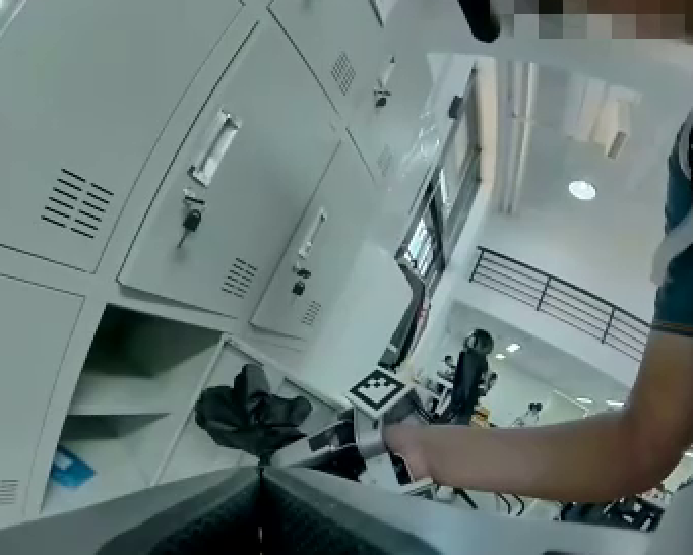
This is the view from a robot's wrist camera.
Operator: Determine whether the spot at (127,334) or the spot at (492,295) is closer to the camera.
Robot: spot at (127,334)
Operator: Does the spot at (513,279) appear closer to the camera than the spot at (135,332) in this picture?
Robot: no
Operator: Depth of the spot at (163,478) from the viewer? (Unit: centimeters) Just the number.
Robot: 50.8
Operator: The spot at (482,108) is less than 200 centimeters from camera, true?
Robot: no
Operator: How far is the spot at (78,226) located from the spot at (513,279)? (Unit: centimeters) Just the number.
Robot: 680.6
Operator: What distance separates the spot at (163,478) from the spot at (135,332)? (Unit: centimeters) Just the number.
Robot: 38.5
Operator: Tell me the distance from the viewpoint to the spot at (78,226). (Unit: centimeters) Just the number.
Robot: 26.2
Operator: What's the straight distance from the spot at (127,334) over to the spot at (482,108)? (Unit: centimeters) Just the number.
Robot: 520.5
